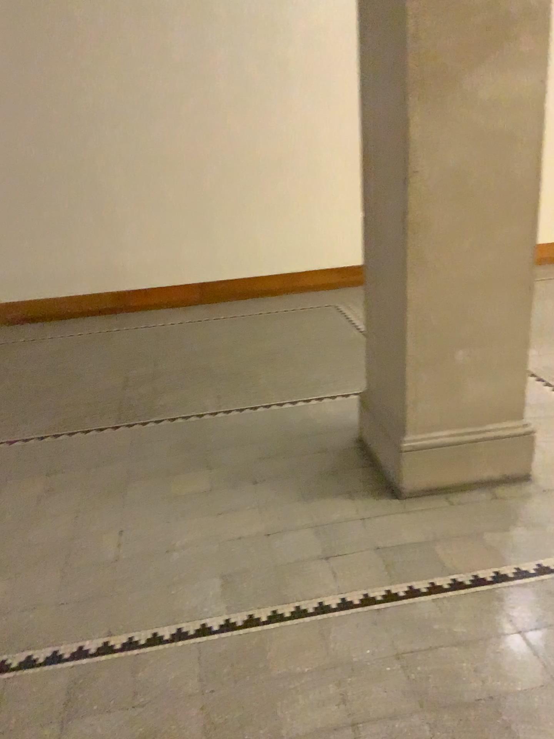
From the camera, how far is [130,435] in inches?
136

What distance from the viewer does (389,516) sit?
2.55 meters

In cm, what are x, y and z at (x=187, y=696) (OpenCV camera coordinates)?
(-26, 98, 179)

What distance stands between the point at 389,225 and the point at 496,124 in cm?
52

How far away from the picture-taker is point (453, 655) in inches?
73.3

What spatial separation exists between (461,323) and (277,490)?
3.63 feet

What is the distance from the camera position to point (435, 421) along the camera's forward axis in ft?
8.61

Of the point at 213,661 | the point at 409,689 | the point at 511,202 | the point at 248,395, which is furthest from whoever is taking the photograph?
the point at 248,395

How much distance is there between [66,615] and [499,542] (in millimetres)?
1609

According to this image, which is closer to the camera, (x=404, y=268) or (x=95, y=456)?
(x=404, y=268)

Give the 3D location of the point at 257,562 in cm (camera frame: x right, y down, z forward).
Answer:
(-7, 77, 233)

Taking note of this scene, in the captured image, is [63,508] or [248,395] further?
[248,395]

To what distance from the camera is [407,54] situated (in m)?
2.12

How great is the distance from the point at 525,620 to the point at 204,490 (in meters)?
1.46

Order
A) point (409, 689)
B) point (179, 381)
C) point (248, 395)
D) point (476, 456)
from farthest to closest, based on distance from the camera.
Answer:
point (179, 381) → point (248, 395) → point (476, 456) → point (409, 689)

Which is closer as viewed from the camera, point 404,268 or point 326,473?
point 404,268

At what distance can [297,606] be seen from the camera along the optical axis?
2102 millimetres

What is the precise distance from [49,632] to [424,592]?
1.29 meters

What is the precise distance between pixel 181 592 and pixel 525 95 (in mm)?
2187

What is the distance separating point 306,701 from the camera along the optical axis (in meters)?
1.75

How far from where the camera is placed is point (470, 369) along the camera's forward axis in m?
2.56

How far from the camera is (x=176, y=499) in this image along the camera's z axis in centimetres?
280

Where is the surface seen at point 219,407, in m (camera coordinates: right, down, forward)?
(-0.34, 0.28, 3.74)
